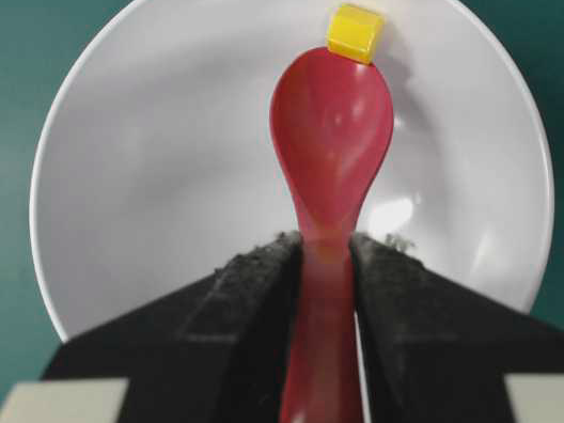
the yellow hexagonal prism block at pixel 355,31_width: 1.4 cm
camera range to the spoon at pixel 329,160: 18.4 cm
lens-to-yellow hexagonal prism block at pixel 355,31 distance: 19.8 cm
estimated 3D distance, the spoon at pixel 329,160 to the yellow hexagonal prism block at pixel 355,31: 4.1 cm
